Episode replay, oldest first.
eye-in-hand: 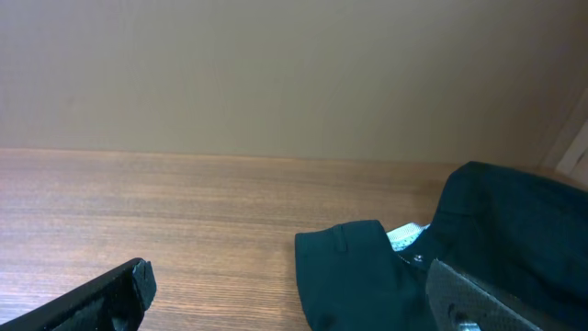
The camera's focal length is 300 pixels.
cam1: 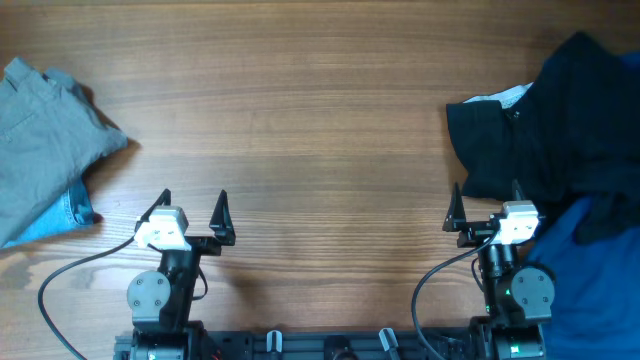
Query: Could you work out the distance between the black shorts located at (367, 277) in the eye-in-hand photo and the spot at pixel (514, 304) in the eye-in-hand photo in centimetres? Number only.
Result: 23.9
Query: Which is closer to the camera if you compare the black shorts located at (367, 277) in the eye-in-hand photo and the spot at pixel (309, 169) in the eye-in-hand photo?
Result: black shorts located at (367, 277) in the eye-in-hand photo
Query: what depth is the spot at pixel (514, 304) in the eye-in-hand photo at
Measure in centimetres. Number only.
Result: 6.4
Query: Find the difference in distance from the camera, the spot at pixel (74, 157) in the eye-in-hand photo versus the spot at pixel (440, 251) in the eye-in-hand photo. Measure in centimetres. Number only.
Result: 24.0
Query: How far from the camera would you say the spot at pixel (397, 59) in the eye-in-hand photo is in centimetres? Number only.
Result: 52.8
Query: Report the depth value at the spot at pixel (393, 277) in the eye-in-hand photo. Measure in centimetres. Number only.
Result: 28.6
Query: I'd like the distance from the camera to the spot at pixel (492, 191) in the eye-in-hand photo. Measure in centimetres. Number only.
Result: 35.0
